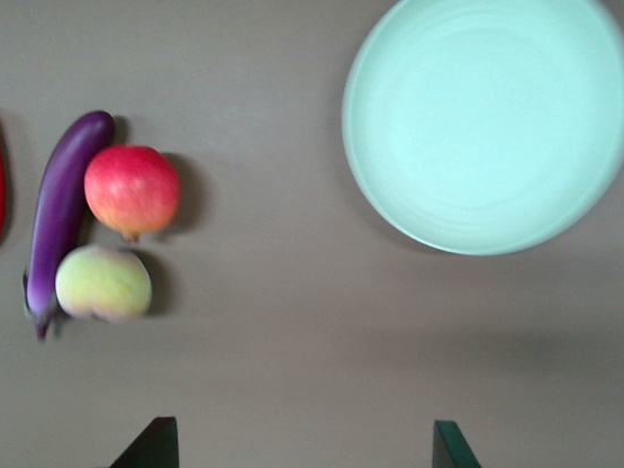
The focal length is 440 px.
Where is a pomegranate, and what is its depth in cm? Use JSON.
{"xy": [133, 189], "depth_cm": 36.1}
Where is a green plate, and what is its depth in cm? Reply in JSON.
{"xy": [489, 122], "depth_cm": 37.3}
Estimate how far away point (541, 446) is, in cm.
42.4
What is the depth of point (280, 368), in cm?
44.8
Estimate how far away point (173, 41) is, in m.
0.401
